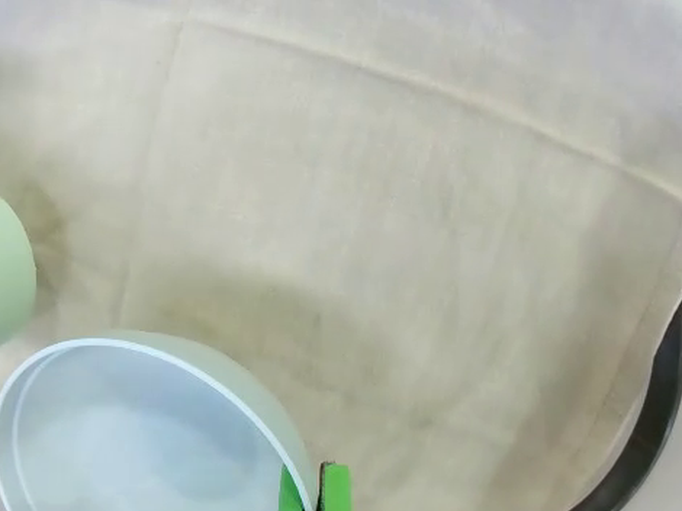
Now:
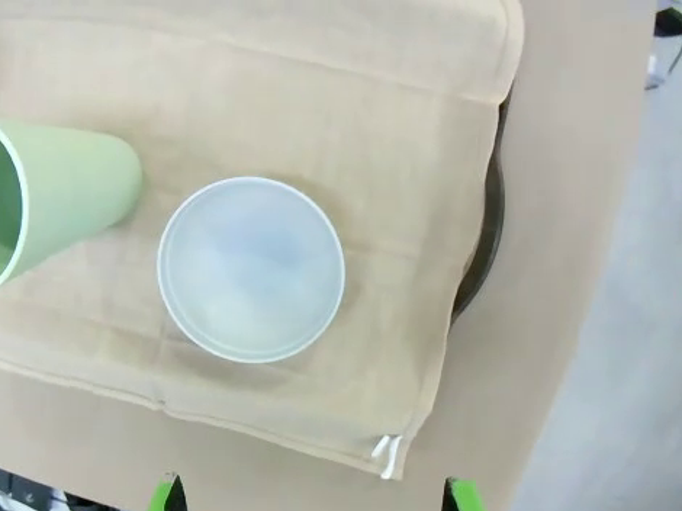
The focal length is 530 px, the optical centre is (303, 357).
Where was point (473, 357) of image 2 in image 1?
out of view
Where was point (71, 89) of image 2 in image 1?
out of view
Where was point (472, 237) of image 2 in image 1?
[608, 437]
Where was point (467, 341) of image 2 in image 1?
out of view
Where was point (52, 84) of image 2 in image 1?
out of view
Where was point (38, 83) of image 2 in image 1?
out of view
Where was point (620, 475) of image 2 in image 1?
out of view
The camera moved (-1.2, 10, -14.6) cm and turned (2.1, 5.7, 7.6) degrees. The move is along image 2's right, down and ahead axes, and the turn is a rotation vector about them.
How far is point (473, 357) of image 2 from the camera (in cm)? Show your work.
Match in image 1: out of view, so can't triangulate
Depth by eye ≈ 37.7 cm
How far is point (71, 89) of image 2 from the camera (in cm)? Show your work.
Match in image 1: out of view, so can't triangulate
Depth by eye ≈ 32.4 cm
